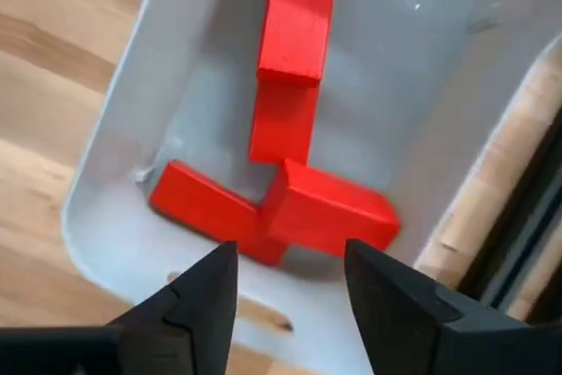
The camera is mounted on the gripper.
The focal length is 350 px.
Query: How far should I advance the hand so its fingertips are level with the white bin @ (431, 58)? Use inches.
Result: Estimated 4.2 inches.
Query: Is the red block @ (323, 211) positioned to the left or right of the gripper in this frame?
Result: Right, that's it.
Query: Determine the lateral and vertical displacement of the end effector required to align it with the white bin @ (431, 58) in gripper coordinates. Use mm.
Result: Go 82 millimeters right and 59 millimeters up.
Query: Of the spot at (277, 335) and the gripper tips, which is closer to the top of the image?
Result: The gripper tips are closer to the top edge than the spot at (277, 335).
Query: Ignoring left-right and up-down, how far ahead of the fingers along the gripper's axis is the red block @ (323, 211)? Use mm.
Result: Close to 54 millimeters.
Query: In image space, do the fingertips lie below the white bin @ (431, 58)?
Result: Yes.
